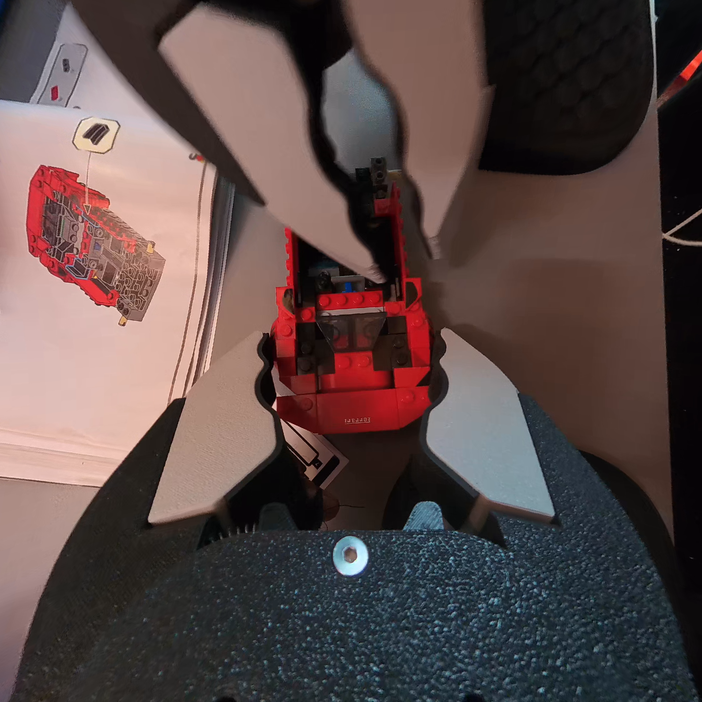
[INFO] farther from viewpoint point (336, 191) vs point (62, 146): point (62, 146)
[INFO] range to point (172, 338): 15.1 cm
[INFO] point (20, 287) distance from viewpoint: 15.3 cm
[INFO] distance from camera to point (625, 311): 15.6 cm
[INFO] camera range to point (329, 289): 14.0 cm
[INFO] point (8, 614) z-depth: 13.3 cm
[INFO] measured distance point (172, 338) to point (329, 289): 8.6 cm
